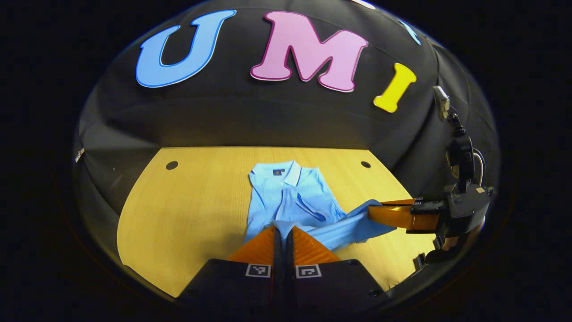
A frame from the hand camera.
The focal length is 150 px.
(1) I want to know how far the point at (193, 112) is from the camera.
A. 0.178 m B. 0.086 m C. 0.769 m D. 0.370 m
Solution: D
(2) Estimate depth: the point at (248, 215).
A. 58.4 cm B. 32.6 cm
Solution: B
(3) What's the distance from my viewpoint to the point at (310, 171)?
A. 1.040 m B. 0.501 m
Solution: B
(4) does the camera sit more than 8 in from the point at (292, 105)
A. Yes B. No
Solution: A
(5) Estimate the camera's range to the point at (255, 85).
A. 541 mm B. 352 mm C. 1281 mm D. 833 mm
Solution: B
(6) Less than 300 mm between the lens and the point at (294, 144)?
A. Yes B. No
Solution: B
